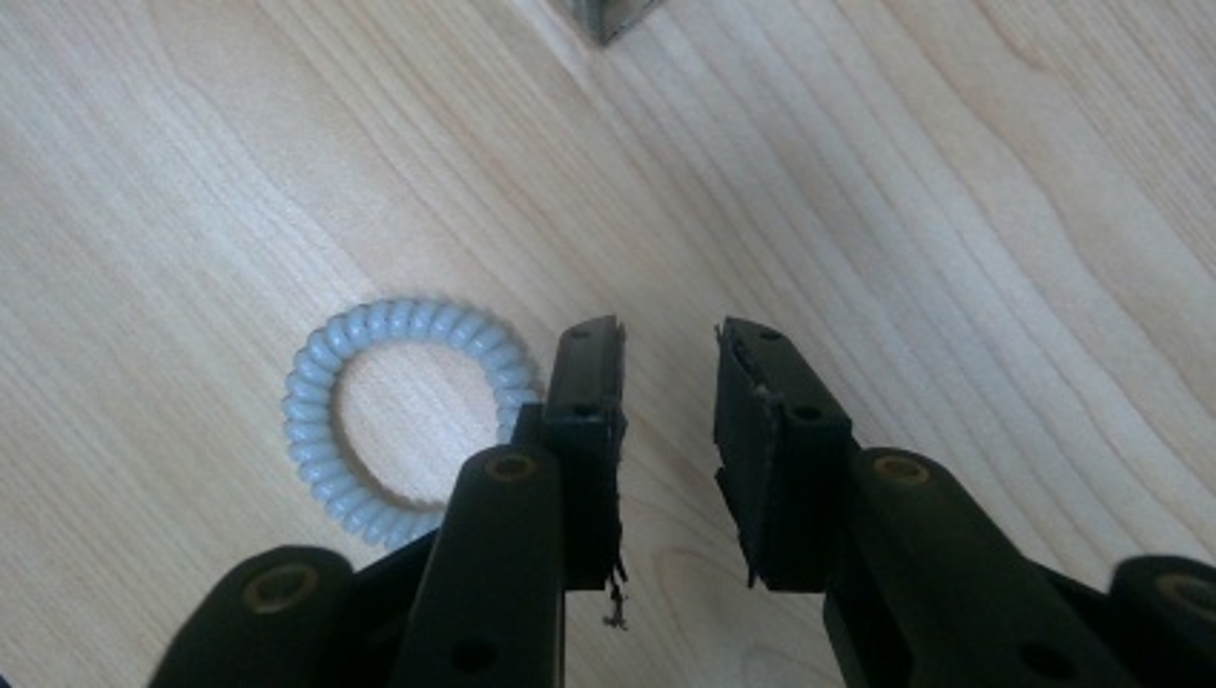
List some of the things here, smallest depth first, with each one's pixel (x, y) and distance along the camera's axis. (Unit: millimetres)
dark metal object: [922, 586], 66 mm
dark metal object: [532, 520], 77 mm
gray spiral hair tie: [354, 503], 132 mm

